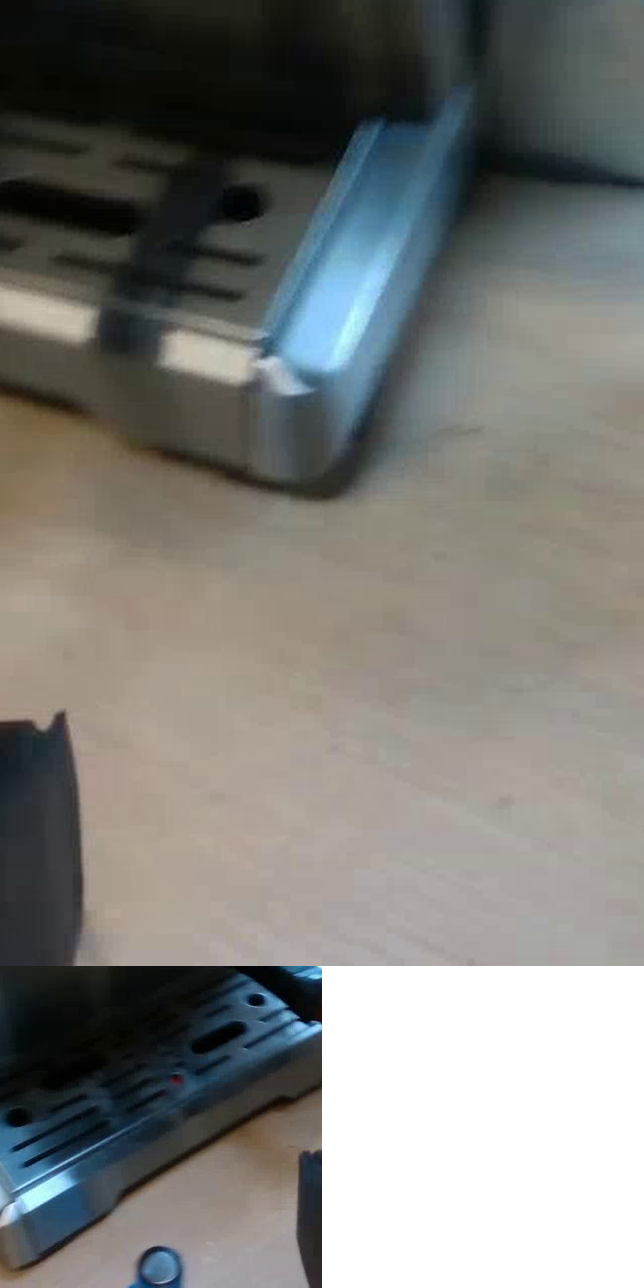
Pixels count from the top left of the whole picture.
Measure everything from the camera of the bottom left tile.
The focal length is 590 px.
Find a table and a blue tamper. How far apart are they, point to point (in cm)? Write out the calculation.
Table: pixel (257, 1161), depth ~ 44.5 cm
Blue tamper: pixel (159, 1267), depth ~ 37.7 cm
Difference in the image plane ~ 9.6 cm
Depth difference = 44.5 - 37.7 = 6.8 cm
Total distance = sqrt(difference in the image plane**2 + depth difference**2) = sqrt(9.6**2 + 6.8**2) = 11.8 cm
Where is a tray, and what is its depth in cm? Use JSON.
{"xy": [91, 1146], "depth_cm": 38.7}
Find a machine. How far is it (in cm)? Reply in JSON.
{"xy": [42, 966], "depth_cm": 42.6}
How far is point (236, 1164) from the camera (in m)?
0.444
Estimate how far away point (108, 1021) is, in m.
0.484
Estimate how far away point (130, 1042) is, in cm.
46.3
